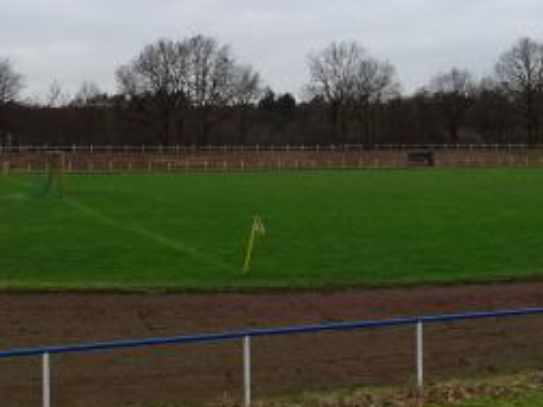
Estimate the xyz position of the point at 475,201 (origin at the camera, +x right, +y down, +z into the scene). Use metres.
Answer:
(10.90, -0.13, 51.10)

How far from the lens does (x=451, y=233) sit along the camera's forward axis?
36.5 metres

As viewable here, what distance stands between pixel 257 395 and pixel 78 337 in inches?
243

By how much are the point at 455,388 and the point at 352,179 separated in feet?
212

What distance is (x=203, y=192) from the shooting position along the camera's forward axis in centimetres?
6107

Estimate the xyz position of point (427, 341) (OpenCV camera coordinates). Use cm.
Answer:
(298, 261, 1840)

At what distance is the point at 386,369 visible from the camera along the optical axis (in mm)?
16031

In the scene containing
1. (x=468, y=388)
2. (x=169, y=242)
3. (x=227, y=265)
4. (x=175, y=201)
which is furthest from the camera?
(x=175, y=201)

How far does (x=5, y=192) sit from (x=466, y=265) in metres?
40.2

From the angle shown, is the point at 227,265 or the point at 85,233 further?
the point at 85,233

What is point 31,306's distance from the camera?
75.6 ft

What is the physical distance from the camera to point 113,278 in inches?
1062

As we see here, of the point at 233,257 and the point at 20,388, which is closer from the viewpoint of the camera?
the point at 20,388

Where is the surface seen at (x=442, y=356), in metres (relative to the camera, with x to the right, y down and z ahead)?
(3.03, 2.70, 17.12)

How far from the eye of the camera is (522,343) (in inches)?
718

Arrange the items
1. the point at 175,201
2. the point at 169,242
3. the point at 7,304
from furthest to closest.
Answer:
the point at 175,201, the point at 169,242, the point at 7,304

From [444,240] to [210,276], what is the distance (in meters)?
10.9

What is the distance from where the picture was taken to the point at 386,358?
16.9 meters

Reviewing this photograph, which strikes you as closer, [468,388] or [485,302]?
[468,388]

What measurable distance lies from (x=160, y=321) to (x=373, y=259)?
35.7ft

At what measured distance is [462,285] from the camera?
26.2 meters

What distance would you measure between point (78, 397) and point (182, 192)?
47651 mm

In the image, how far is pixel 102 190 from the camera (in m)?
65.6
